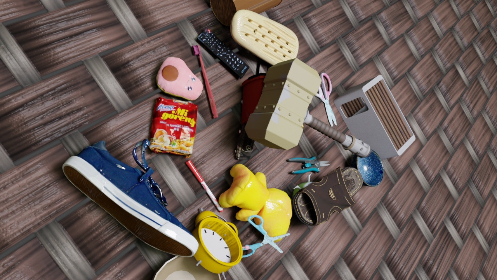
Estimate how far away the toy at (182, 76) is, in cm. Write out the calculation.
Edge pixels: (159, 69), (202, 90)
Actual size across the line of sight: about 11.2 cm
Size in the image = sqrt((202 - 159)^2 + (90 - 69)^2) = 48 px
Focal length: about 360 px
Distance = focal length * actual size / size in the image = 360 * 11.2 / 48 = 84.0 cm
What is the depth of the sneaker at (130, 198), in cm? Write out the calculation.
Edge pixels: (64, 163), (195, 253)
Actual size across the line of sight: about 30.8 cm
Size in the image = sqrt((195 - 64)^2 + (253 - 163)^2) = 159 px
Distance = focal length * actual size / size in the image = 360 * 30.8 / 159 = 69.7 cm
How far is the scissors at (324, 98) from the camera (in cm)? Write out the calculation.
Edge pixels: (323, 72), (331, 126)
Actual size across the line of sight: about 16.5 cm
Size in the image = sqrt((331 - 323)^2 + (126 - 72)^2) = 55 px
Distance = focal length * actual size / size in the image = 360 * 16.5 / 55 = 108.0 cm
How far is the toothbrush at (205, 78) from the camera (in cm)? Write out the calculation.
Edge pixels: (194, 45), (216, 118)
Actual size across the line of sight: about 18.8 cm
Size in the image = sqrt((216 - 194)^2 + (118 - 45)^2) = 76 px
Distance = focal length * actual size / size in the image = 360 * 18.8 / 76 = 89.1 cm
